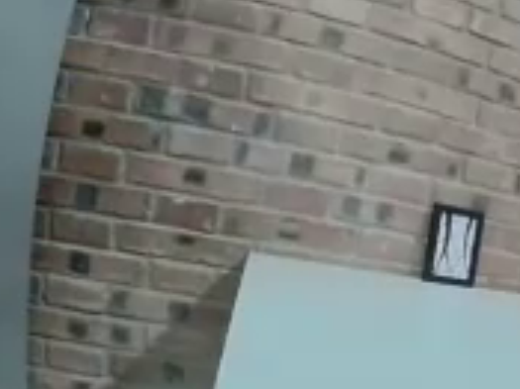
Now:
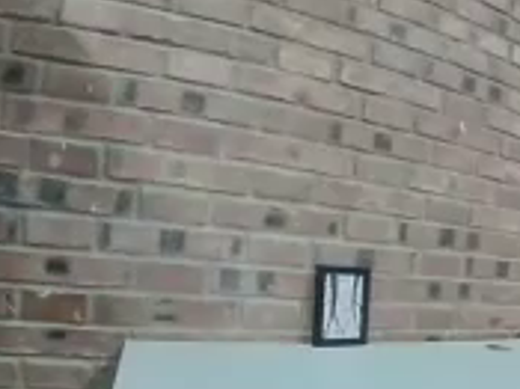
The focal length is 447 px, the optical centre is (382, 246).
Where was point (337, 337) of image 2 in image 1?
[446, 275]
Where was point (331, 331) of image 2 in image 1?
[441, 268]
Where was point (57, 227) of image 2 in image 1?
[199, 141]
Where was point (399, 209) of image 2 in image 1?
[518, 160]
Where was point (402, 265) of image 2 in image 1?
[515, 215]
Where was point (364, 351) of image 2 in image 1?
[468, 295]
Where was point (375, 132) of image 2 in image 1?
[501, 82]
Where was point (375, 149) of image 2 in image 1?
[500, 99]
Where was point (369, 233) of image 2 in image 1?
[487, 179]
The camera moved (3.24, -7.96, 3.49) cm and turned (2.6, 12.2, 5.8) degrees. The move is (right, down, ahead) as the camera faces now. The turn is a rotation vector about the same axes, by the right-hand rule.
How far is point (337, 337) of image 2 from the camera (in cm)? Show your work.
Same point in image 1: (446, 275)
Lens distortion: small
Corrected for the turn = (446, 275) rotated by (-2.6, -12.2, -5.8) degrees = (354, 293)
Parallax in y = 293 - 337 = -44 px
Pixels from centre = 293 - 246 = 47 px
Depth = (focal length × move down - pixels from centre × move ahead) / parallax = (447 × (-7.96) - 47 × 3.49) / (-44) = (-3558.12 - 164.03) / (-44) = -3722.15 / (-44) = 84.6 cm
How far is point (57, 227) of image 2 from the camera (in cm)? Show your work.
Same point in image 1: (199, 141)
Lens distortion: too large to triangulate
Depth by eye ≈ 61.2 cm
